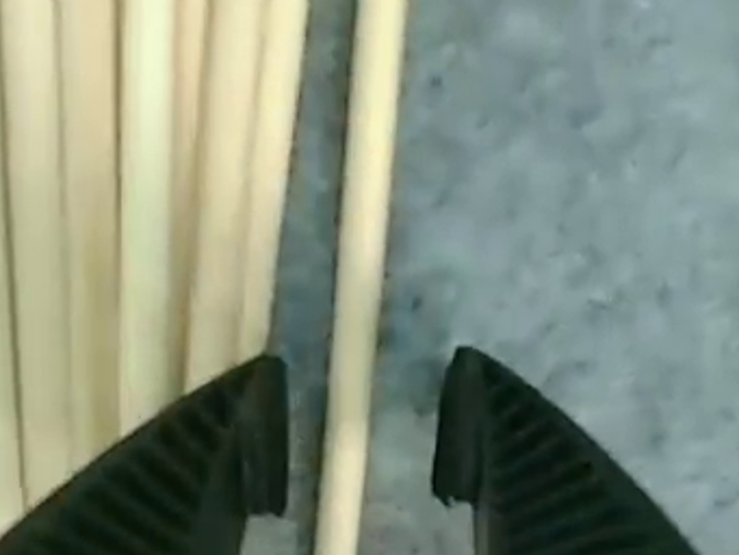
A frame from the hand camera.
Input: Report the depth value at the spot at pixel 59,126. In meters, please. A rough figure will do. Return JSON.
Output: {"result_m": 0.13}
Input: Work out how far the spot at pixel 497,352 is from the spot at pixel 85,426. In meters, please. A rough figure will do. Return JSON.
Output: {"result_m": 0.06}
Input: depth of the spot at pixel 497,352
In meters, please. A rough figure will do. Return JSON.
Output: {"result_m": 0.14}
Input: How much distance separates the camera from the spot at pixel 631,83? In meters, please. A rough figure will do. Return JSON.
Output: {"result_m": 0.13}
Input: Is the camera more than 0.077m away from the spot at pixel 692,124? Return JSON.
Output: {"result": true}
